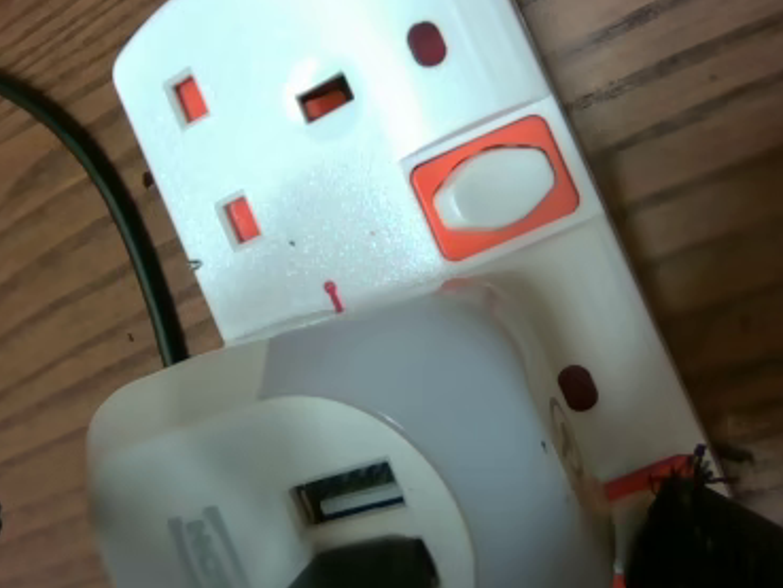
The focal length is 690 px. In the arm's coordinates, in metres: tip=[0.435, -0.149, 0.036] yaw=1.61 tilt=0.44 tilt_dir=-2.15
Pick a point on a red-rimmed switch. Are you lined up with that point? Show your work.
Red-rimmed switch: pixel (493, 192)
Where the gripper would land: (312, 511)
Gap right in the image ≈ 0.019 m
Gap up in the image ≈ 0.043 m
Image right, in the arm's axes = (cos(yaw), sin(yaw)) = (cos(1.61), sin(1.61)) = (-0.039, 0.999)
Image up, in the arm's axes = (-sin(yaw), cos(yaw)) = (-0.999, -0.039)
Move = gap right × image right + gap up × image up = 0.019 × (-0.039, 0.999) + 0.043 × (-0.999, -0.039) = (-0.044, 0.017) m
Goal = tip + move = (0.435, -0.149) + (-0.044, 0.017) = (0.391, -0.132) m
Distance to move = √((-0.044)² + 0.017²) = 0.047 m
Lined up (within 0.02 m)? 0.047 ≥ 0.02, so no
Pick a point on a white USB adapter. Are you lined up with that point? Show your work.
White USB adapter: pixel (342, 463)
Where the gripper would land: (312, 511)
Gap right in the image ≈ 0.009 m
Gap up in the image ≈ 0.015 m
Image right, in the arm's axes = (cos(yaw), sin(yaw)) = (cos(1.61), sin(1.61)) = (-0.039, 0.999)
Image up, in the arm's axes = (-sin(yaw), cos(yaw)) = (-0.999, -0.039)
Move = gap right × image right + gap up × image up = 0.009 × (-0.039, 0.999) + 0.015 × (-0.999, -0.039) = (-0.015, 0.008) m
Goal = tip + move = (0.435, -0.149) + (-0.015, 0.008) = (0.420, -0.141) m
Distance to move = √((-0.015)² + 0.008²) = 0.017 m
Lined up (within 0.02 m)? 0.017 < 0.02, so yes
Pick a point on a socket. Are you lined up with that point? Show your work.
Socket: pixel (321, 156)
Where the gripper would land: (312, 511)
Gap right in the image ≈ -0.008 m
Gap up in the image ≈ 0.048 m
Image right, in the arm's axes = (cos(yaw), sin(yaw)) = (cos(1.61), sin(1.61)) = (-0.039, 0.999)
Image up, in the arm's axes = (-sin(yaw), cos(yaw)) = (-0.999, -0.039)
Move = gap right × image right + gap up × image up = -0.008 × (-0.039, 0.999) + 0.048 × (-0.999, -0.039) = (-0.048, -0.010) m
Goal = tip + move = (0.435, -0.149) + (-0.048, -0.010) = (0.387, -0.159) m
Distance to move = √((-0.048)² + (-0.010)²) = 0.049 m
Lined up (within 0.02 m)? 0.049 ≥ 0.02, so no
